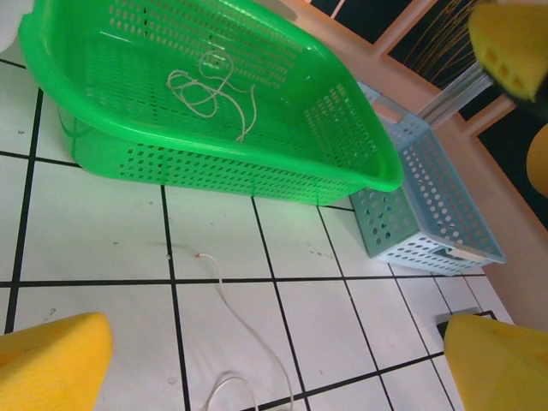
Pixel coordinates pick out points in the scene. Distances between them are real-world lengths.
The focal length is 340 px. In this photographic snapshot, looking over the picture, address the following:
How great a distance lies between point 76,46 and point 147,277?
23.8 centimetres

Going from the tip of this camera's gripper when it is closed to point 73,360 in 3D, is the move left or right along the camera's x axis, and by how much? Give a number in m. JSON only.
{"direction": "left", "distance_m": 0.048}

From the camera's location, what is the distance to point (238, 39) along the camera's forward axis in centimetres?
43.2

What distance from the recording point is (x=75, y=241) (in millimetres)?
238

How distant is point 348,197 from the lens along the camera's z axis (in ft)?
1.59

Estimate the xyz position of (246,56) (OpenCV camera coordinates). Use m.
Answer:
(-0.035, -0.201, 0.451)

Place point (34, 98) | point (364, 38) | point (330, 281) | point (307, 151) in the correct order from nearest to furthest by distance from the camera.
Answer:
point (34, 98), point (330, 281), point (307, 151), point (364, 38)

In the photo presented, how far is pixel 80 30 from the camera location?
1.101 feet

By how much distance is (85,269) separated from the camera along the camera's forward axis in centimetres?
23.2

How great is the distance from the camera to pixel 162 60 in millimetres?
400

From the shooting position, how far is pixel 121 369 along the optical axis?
0.21 metres

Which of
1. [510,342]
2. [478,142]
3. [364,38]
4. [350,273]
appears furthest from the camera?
[478,142]

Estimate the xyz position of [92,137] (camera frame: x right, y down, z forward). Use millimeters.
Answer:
(-122, -48, 228)

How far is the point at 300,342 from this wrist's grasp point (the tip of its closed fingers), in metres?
0.23

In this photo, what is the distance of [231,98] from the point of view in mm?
439

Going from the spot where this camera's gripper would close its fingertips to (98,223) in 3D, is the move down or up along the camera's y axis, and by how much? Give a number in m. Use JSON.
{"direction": "up", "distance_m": 0.022}

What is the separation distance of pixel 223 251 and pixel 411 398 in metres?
0.24

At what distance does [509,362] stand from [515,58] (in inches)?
8.27

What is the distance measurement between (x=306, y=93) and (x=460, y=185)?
0.30 m

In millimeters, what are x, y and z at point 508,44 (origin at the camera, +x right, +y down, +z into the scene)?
(146, -101, 208)

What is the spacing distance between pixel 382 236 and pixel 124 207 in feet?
0.97

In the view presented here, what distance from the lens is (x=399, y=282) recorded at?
44.2 cm

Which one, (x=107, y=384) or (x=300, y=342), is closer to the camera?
(x=107, y=384)

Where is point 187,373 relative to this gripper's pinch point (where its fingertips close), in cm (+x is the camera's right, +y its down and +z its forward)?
(-6.0, 8.1, 13.9)

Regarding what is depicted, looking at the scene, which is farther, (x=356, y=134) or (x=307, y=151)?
(x=307, y=151)

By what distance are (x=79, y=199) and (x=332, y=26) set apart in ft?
1.60

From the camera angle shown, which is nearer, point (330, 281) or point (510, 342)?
point (510, 342)
